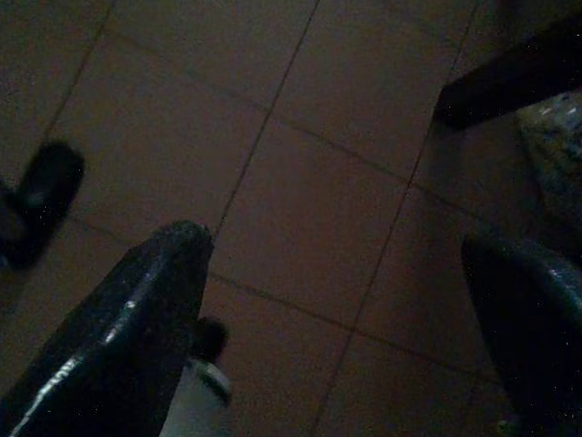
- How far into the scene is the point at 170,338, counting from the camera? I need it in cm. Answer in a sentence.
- In camera coordinates, the point at 170,338 has a depth of 7.6 centimeters.
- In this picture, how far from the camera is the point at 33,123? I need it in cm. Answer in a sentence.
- The distance between the lens and the point at 33,123 is 56.8 centimeters.
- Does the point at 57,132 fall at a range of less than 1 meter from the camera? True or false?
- true
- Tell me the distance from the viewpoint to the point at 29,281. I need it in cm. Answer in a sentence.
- Measured from the camera, the point at 29,281 is 56.2 centimeters away.
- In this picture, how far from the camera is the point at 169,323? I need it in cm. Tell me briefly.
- The point at 169,323 sits 7.5 centimeters from the camera.
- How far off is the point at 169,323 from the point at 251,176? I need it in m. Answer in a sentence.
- A straight line from the point at 251,176 to the point at 169,323 would be 0.586 meters long.
